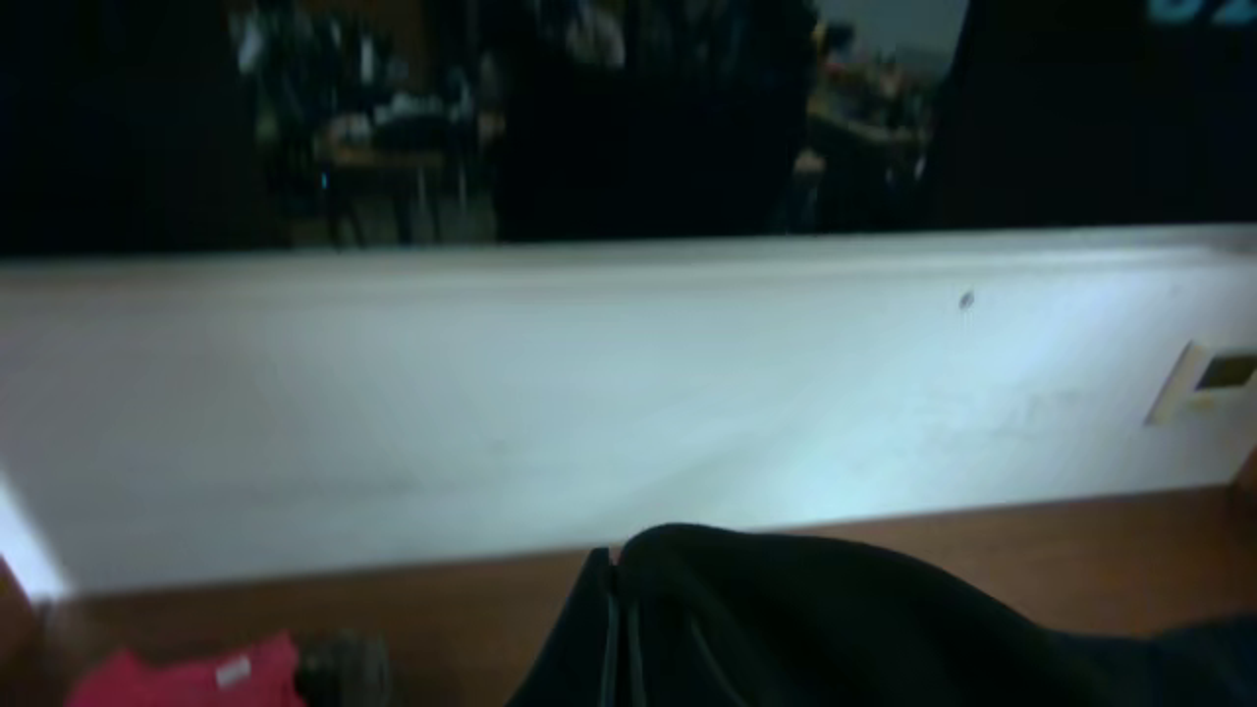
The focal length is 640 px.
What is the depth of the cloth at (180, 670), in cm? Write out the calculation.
Actual size ≈ 15.0 cm
Opposite edges: (95, 670), (293, 670)
Apparent size = 293 − 95 = 198 px
Depth = focal length × actual size / apparent size = 640 × 15.0 / 198 = 48.5 cm
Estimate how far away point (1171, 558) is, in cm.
83.2
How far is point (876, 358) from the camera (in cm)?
74.1
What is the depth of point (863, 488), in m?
0.84
